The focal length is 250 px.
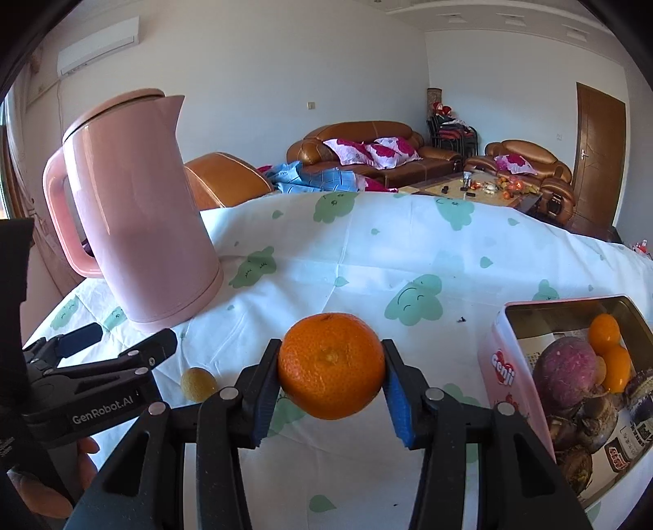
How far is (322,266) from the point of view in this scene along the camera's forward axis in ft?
0.846

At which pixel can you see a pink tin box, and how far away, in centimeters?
(514, 367), 10.9 centimeters

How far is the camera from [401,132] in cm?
281.9

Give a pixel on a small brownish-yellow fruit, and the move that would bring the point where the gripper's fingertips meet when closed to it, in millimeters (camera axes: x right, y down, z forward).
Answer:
(199, 382), offset (-90, 33, 16)

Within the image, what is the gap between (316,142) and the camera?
222.1 cm

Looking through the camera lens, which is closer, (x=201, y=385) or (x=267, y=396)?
(x=267, y=396)

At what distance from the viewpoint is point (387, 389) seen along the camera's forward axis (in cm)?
9.1

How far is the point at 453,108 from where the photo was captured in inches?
121.45

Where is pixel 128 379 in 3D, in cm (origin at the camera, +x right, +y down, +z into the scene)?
(-9.2, 4.5, 8.1)

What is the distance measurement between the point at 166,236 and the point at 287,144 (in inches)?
101.14

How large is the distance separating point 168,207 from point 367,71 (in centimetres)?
354.4

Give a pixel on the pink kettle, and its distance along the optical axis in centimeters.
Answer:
(139, 228), 17.2 centimeters

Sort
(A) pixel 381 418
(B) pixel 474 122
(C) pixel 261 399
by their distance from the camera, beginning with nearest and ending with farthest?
(C) pixel 261 399, (A) pixel 381 418, (B) pixel 474 122

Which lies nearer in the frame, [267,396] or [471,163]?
[267,396]

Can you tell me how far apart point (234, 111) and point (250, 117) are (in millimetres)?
179

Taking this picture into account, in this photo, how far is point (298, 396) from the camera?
8.7cm

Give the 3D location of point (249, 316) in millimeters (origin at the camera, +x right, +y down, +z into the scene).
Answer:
(-71, 33, 217)

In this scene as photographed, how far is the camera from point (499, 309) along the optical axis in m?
0.194

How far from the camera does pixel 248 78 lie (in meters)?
1.734

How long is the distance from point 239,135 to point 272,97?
54.3cm
